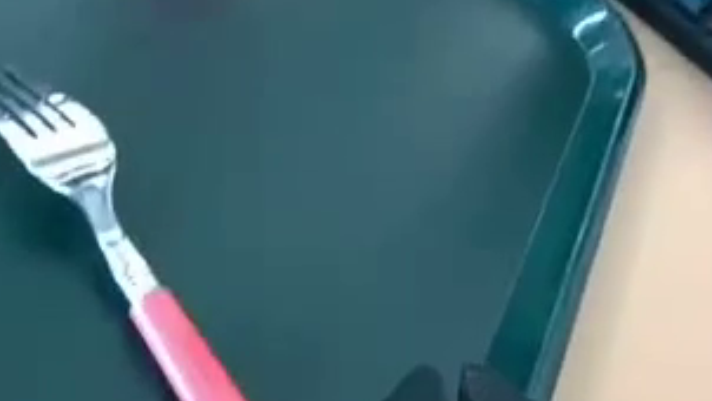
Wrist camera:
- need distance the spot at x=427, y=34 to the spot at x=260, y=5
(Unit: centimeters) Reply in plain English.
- distance from the spot at x=427, y=34 to the spot at x=260, y=5 is roughly 8.5 cm
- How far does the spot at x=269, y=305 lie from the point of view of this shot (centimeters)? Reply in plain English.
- The z-distance from the camera to the spot at x=269, y=305 is 25.1 cm.
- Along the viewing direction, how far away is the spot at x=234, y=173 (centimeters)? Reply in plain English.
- The spot at x=234, y=173 sits 27.5 cm from the camera.
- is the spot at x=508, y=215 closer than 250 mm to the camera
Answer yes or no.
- no
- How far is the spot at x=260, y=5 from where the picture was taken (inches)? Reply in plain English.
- Looking through the camera, the spot at x=260, y=5 is about 13.0 in away.
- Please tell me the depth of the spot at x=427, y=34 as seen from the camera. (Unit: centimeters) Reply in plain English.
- The distance from the camera to the spot at x=427, y=34 is 37.1 cm.
